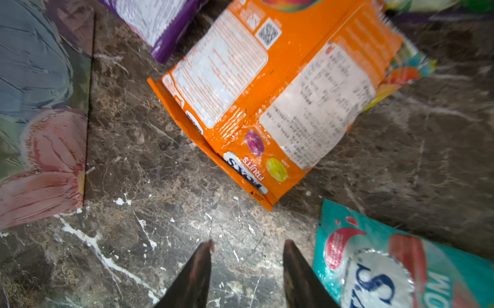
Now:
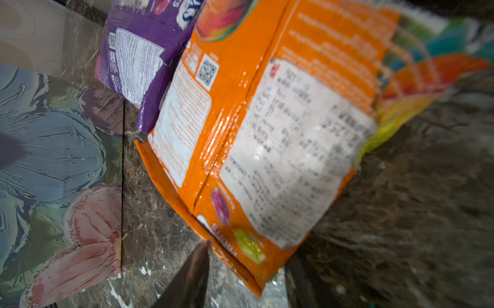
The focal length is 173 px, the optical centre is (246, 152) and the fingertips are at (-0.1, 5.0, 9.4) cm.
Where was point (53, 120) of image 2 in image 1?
[8, 8]
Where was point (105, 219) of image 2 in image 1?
[69, 148]
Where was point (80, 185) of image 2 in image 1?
[42, 102]
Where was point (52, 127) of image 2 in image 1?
[7, 18]
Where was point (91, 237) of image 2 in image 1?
[52, 164]
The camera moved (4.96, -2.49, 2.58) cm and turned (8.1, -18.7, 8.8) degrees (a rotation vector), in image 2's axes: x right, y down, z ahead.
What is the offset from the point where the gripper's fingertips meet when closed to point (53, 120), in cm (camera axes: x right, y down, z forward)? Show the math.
Match in image 1: (8, 8)
Lens distortion: small, but non-square pixels can throw off triangulation
Estimated depth: about 16.7 cm
Right of the camera: about -18.7 cm
Down from the camera: about -2.9 cm
From the fingertips = (right, down, depth) - fingertips = (-18.7, -2.9, 16.7) - (-0.1, 5.0, 9.4) = (-18.6, -7.9, 7.3) cm
Would closing now pinch that exact spot? no
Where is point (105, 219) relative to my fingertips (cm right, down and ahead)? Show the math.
Match in image 1: (69, 148)
Lens distortion: small
With the camera's turn undone = (69, 148) rotated by (-8.1, 18.7, -8.8) degrees = (159, 189)
Parallax in x = 159 - 105 = 54 px
Pixels from centre = 159 - 246 = -87 px
Depth = (focal length * move right - pixels from centre * move ahead) / parallax = (173 * 4.96 - (-87) * 2.58) / 54 = (858.08 - (-224.46)) / 54 = 1082.54 / 54 = 20.0 cm
Right of the camera: about -16.3 cm
Down from the camera: about 7.3 cm
From the fingertips = (right, down, depth) - fingertips = (-16.3, 7.3, 20.0) - (-0.1, 5.0, 9.4) = (-16.2, 2.3, 10.6) cm
Would closing now pinch that exact spot? no
